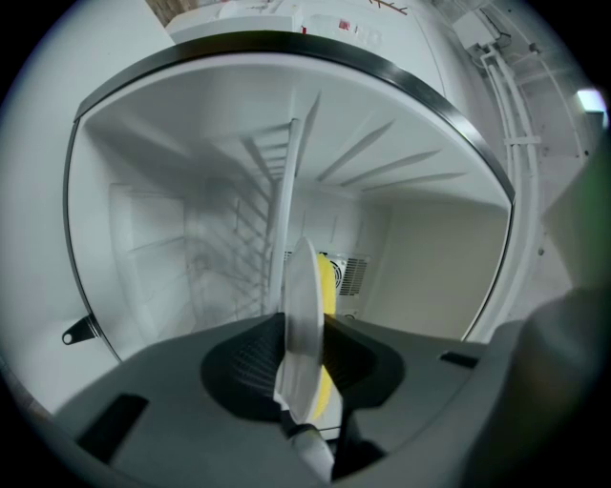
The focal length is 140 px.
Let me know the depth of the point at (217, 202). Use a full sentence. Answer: From where the picture was taken, the point at (217, 202) is about 9.1 inches away.
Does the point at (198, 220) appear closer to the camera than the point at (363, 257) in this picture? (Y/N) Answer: Y
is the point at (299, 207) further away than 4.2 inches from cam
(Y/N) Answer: Y
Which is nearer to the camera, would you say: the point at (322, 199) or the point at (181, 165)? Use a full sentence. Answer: Checking the point at (322, 199) against the point at (181, 165), the one with less depth is the point at (181, 165).
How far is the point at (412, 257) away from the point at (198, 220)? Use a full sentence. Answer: The segment joining the point at (412, 257) and the point at (198, 220) has a length of 15.4 inches.
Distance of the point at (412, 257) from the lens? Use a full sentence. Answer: The point at (412, 257) lies at roughly 8.6 inches from the camera.
